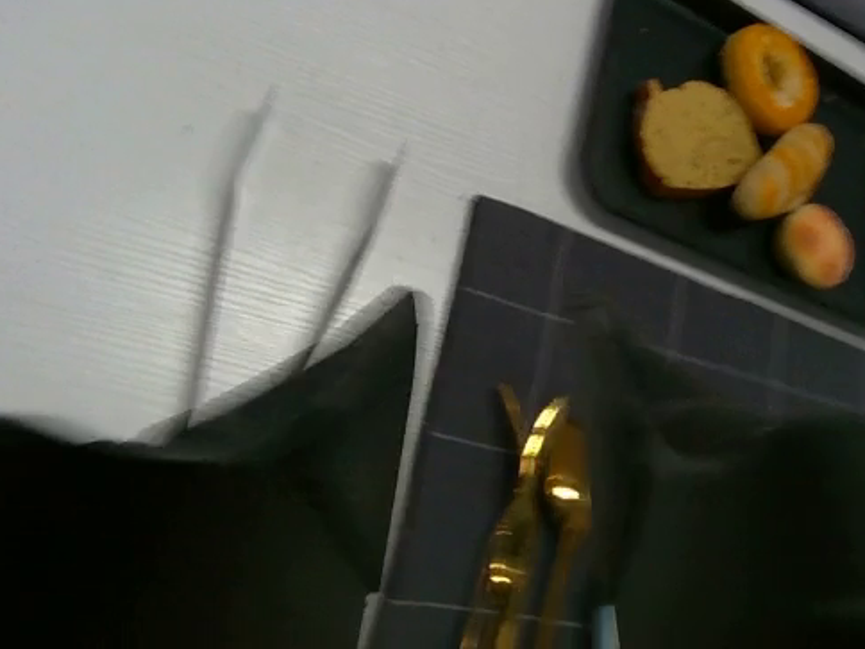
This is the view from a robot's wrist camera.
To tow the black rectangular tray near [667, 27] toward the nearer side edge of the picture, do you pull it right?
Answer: yes
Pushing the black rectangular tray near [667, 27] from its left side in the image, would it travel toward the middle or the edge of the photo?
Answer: the edge
